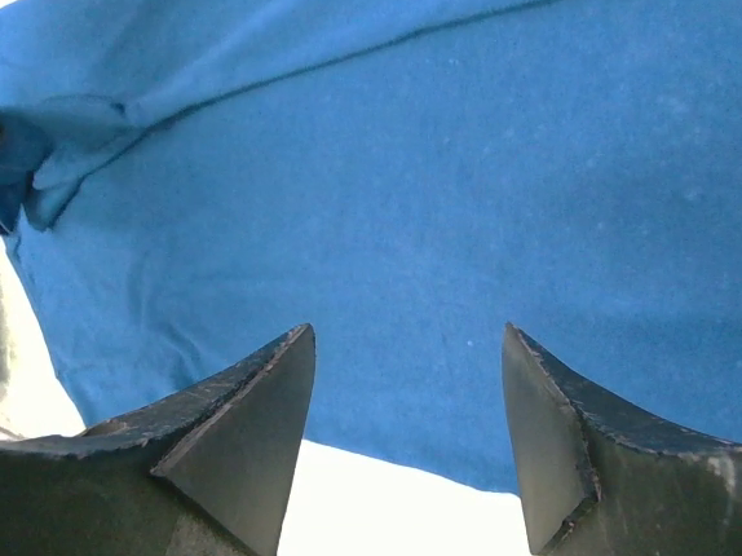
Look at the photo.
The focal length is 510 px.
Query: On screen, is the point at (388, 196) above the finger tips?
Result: Yep
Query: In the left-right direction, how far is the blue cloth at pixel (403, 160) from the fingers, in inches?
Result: left: 0.2
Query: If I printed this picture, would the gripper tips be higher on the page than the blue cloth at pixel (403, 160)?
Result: Nope
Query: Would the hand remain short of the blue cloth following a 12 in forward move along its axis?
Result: Nope
